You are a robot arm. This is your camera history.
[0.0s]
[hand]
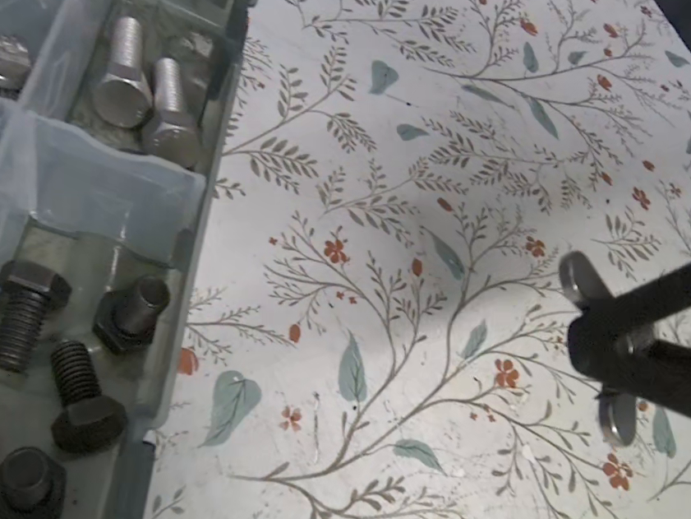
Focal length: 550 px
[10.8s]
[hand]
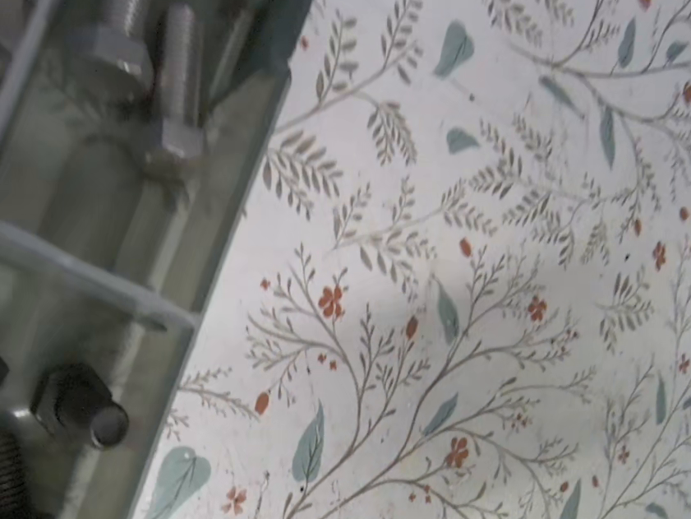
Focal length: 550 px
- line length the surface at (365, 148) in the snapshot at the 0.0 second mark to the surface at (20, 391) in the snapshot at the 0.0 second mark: 8.5 inches
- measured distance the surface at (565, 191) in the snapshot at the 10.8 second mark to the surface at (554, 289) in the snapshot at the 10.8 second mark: 2.1 inches
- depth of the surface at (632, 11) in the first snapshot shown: 22.8 inches
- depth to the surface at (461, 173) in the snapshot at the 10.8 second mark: 11.4 inches
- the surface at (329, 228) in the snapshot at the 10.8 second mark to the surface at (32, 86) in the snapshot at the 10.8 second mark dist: 4.8 inches
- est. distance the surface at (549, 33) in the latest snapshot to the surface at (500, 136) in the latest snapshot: 2.6 inches
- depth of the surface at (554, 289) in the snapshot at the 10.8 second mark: 13.1 inches
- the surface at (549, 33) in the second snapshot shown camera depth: 13.2 inches
